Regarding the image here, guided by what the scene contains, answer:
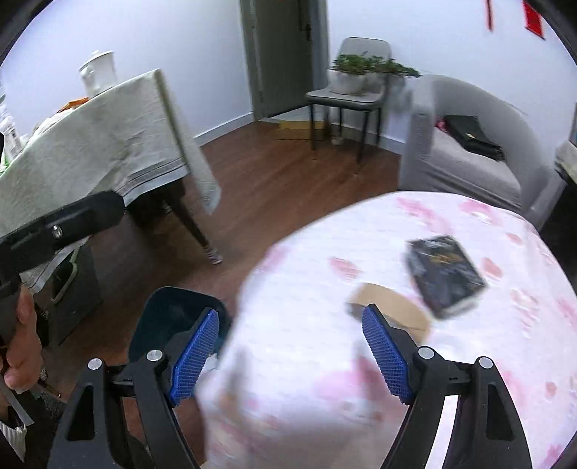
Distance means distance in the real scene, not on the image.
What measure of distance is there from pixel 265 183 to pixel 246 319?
114.6cm

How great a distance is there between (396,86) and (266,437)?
1.693m

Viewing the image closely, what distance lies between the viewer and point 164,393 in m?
0.053

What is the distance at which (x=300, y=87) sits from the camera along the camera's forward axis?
7.614 feet

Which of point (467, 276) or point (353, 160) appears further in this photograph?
point (353, 160)

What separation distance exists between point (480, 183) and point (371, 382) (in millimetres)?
975

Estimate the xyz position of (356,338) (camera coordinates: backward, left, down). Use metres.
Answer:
(-0.150, -0.051, 0.076)

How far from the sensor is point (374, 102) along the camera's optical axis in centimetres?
101.5

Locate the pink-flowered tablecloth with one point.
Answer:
(513,368)

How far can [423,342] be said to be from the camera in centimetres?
13.9

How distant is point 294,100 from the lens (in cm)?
236.4

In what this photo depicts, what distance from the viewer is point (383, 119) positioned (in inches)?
54.08

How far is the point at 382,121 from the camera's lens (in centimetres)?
139.0

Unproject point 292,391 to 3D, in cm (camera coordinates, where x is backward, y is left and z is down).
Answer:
(-12.7, -0.3, 10.5)

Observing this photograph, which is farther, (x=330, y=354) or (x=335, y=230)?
(x=335, y=230)

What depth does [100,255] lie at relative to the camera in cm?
98.2

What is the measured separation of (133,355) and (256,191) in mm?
989

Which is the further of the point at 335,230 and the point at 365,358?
the point at 335,230
